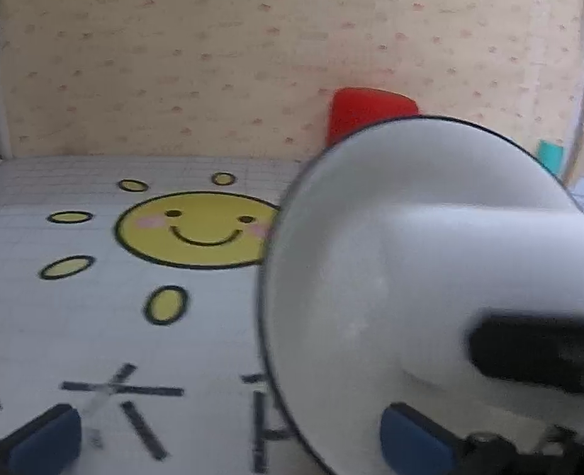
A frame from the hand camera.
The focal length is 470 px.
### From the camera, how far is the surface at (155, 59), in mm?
Approx. 390 millimetres.

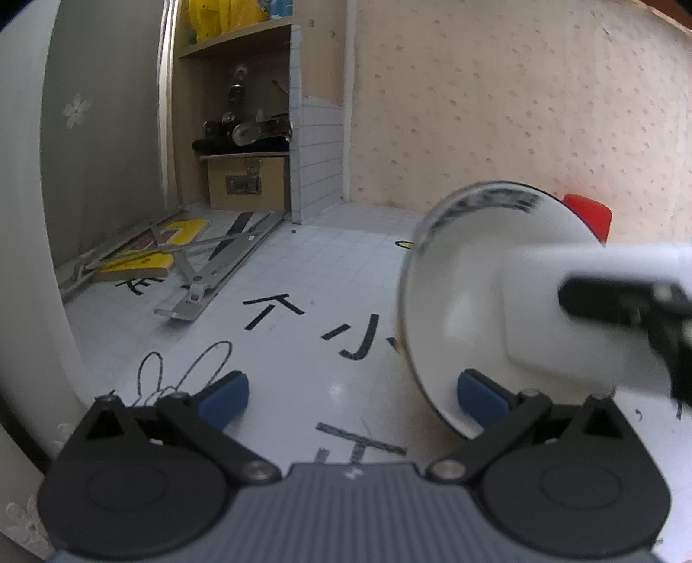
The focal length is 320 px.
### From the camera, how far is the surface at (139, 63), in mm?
Approx. 262 millimetres.

